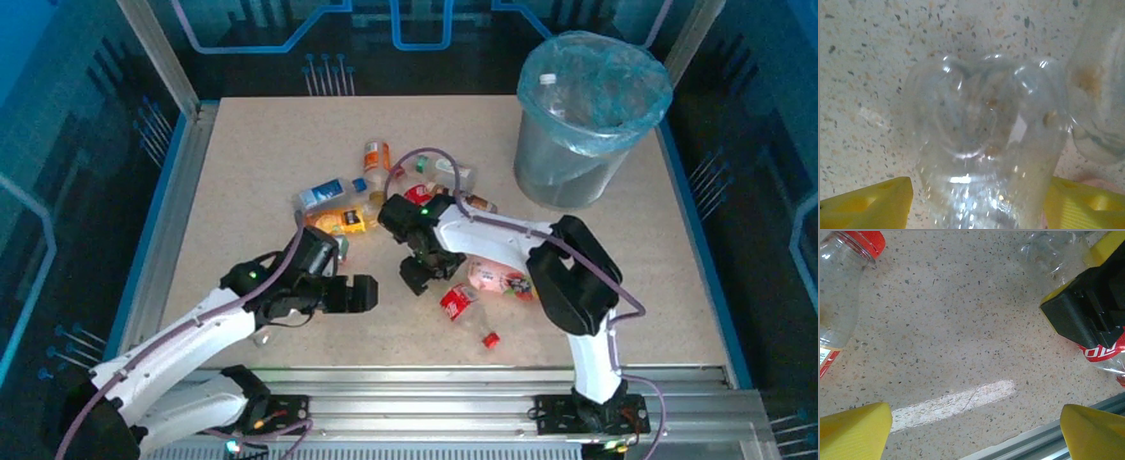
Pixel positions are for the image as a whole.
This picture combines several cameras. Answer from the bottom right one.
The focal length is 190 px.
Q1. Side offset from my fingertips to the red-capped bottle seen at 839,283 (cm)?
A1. 11.4 cm to the left

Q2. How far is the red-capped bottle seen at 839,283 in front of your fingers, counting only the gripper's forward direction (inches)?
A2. 3.5 in

